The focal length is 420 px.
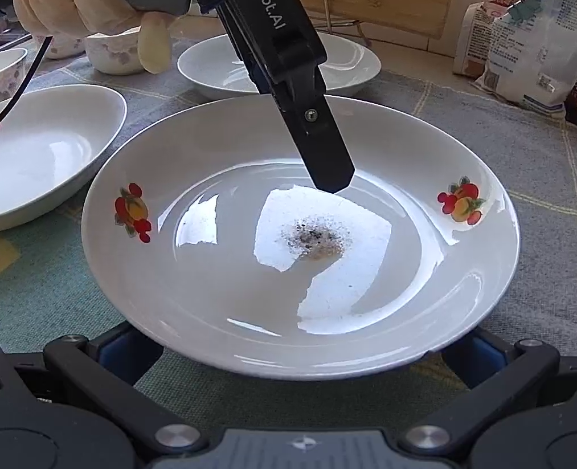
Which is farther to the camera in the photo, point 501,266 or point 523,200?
point 523,200

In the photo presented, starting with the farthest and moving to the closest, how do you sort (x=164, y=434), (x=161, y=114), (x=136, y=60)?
(x=136, y=60)
(x=161, y=114)
(x=164, y=434)

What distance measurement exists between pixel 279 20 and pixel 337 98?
8.6 cm

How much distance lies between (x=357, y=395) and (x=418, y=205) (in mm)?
86

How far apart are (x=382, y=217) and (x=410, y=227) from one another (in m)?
0.01

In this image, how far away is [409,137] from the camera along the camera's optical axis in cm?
19.4

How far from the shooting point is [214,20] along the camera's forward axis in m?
0.58

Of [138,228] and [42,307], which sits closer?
[138,228]

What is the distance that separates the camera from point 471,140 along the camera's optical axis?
0.31 meters

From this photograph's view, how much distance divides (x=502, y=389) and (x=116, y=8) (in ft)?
0.64

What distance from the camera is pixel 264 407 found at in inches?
6.10

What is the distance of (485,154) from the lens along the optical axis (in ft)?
0.97

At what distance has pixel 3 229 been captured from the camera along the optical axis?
8.30 inches

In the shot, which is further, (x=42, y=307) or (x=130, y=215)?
(x=42, y=307)

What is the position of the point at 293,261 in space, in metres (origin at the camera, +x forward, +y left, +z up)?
(0.172, -0.002, -0.011)

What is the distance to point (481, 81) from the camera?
1.334ft

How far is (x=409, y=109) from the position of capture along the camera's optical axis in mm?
350

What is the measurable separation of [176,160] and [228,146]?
28 mm

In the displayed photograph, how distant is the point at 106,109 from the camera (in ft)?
0.95

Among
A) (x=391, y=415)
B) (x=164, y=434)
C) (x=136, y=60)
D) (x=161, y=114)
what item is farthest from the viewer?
(x=136, y=60)

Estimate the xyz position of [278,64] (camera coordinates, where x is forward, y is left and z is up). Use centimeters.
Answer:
(12.6, 0.3, 5.3)

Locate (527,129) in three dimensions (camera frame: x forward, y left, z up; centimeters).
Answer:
(33.4, -21.8, 9.4)

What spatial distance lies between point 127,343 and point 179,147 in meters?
0.11
